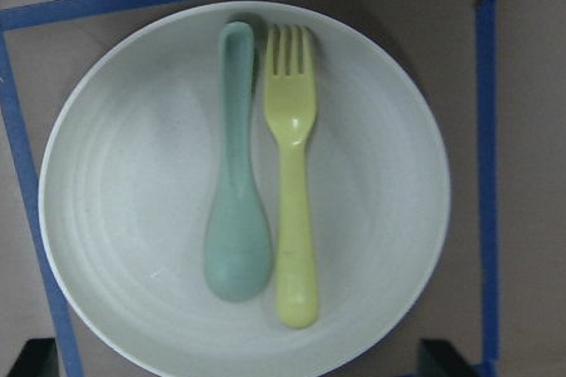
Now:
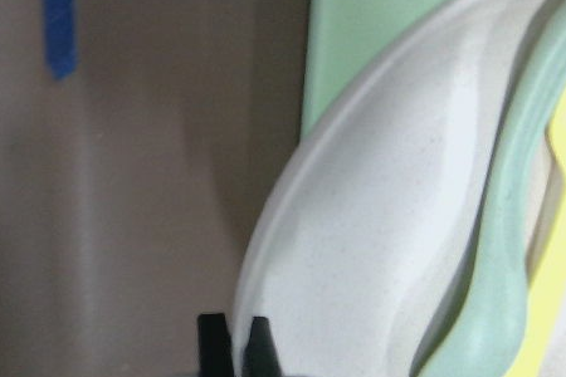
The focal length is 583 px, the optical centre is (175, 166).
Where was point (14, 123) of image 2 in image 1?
out of view
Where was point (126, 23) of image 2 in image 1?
out of view
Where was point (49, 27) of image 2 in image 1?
out of view
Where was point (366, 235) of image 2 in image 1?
out of view
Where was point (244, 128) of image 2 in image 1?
out of view
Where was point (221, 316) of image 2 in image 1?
on the gripper
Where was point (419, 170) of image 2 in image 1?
out of view
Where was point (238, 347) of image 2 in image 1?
on the gripper
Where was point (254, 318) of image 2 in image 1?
on the gripper
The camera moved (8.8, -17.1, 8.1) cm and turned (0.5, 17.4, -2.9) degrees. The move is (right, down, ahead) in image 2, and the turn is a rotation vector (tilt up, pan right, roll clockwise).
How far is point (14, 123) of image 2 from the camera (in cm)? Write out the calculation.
In image 1: out of view, so can't triangulate
Depth ≈ 19.6 cm
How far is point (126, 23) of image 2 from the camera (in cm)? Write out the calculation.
In image 1: out of view, so can't triangulate
Depth ≈ 19.9 cm
